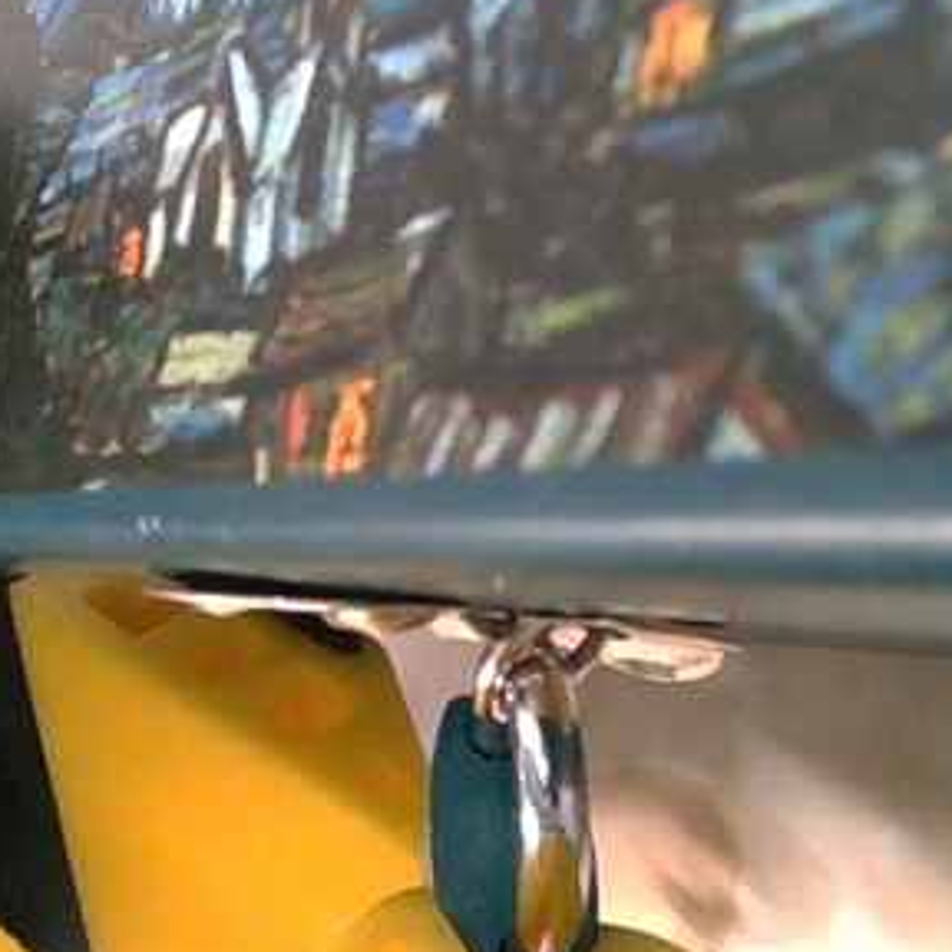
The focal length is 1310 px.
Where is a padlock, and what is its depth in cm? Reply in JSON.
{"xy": [520, 837], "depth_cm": 8.9}
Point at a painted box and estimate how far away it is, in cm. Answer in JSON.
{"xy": [844, 94], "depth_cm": 4.3}
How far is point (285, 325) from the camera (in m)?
0.06
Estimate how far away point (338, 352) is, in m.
0.06
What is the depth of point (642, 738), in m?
0.15
